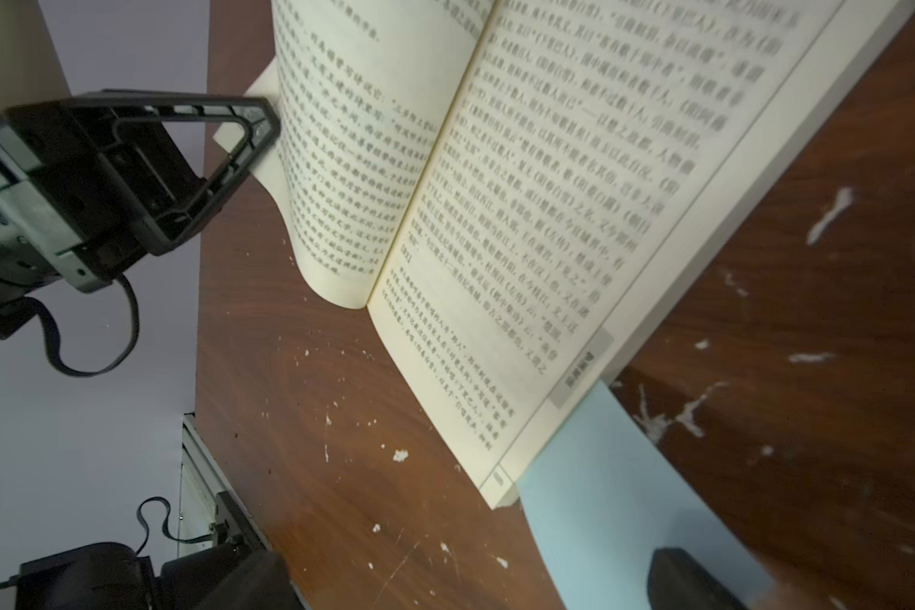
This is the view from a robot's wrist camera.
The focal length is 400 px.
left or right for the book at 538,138 right
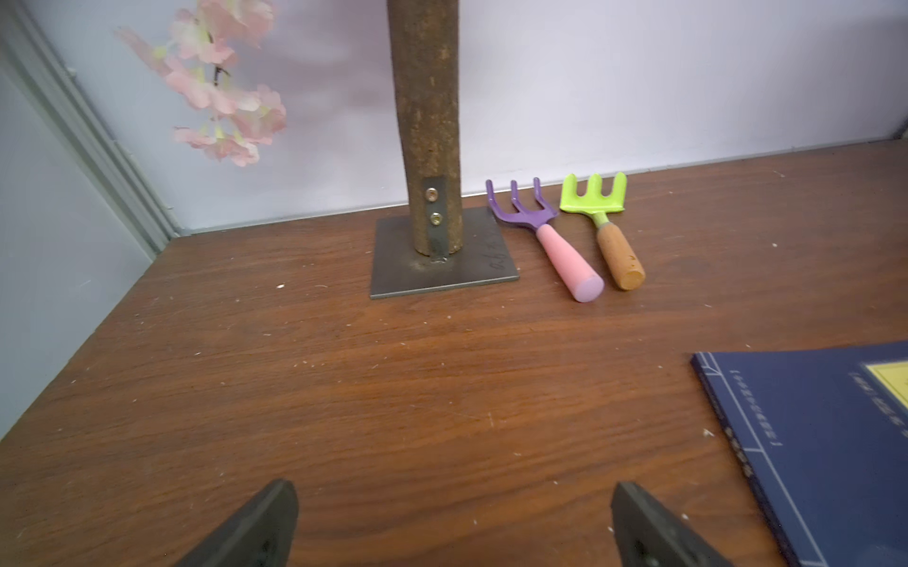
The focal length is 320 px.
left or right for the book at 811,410 right
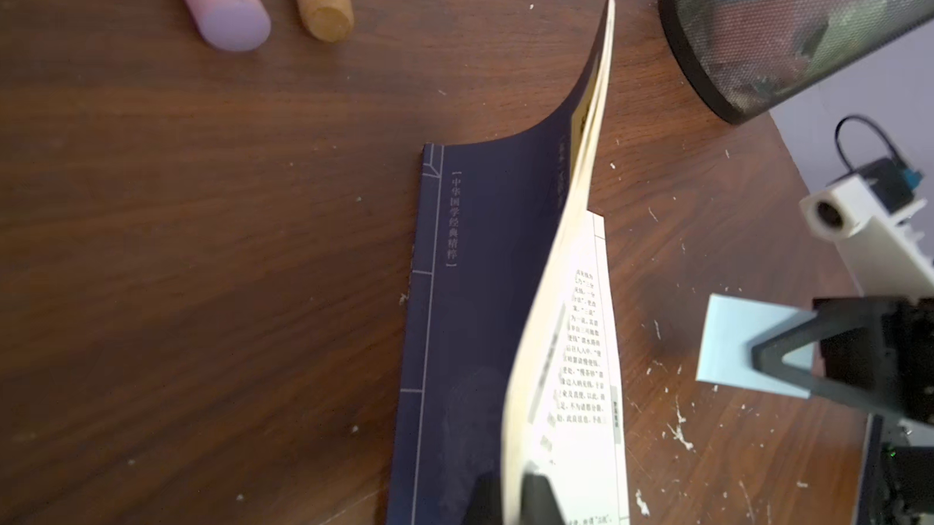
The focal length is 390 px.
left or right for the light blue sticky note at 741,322 right
